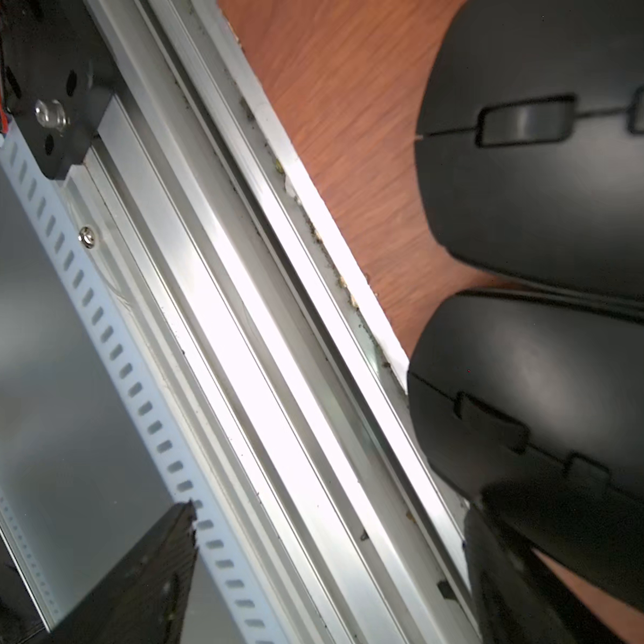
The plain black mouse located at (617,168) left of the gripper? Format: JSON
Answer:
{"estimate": false}
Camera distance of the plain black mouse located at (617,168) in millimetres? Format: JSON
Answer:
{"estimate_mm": 58}
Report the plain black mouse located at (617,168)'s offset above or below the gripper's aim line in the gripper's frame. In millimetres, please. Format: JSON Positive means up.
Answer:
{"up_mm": 82}
